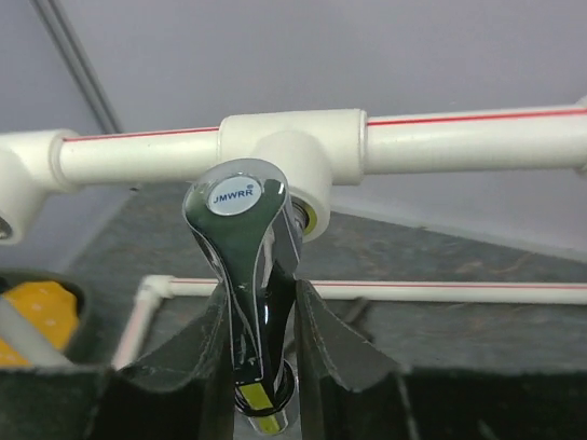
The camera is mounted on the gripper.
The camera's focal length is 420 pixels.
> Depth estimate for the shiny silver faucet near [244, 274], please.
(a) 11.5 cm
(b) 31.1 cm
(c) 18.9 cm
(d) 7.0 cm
a
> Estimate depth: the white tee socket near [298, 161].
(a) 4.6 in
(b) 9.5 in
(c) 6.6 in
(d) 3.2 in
c
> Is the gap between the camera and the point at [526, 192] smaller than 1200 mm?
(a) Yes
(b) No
a
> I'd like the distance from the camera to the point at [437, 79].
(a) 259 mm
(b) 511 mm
b
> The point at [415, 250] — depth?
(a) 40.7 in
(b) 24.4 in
b
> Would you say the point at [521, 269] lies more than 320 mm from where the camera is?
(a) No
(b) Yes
b
